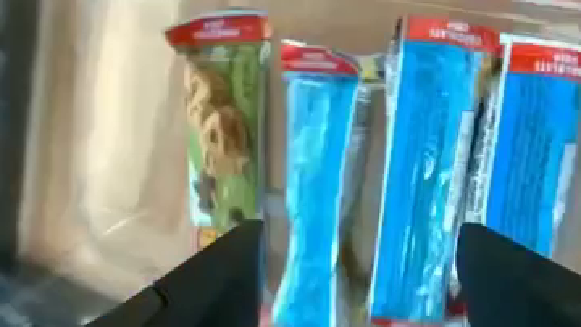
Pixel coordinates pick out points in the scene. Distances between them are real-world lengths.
Q: Tell me how far it is between pixel (60, 277) and pixel (568, 208). A rough figure will do.
A: 10 in.
Q: What depth does the camera see pixel (60, 277) at? A rough figure will do.
A: 11 in.
Q: I need the actual distance from pixel (468, 247) to pixel (523, 231), not the on-screen one. A rough figure will do.
A: 4 in.
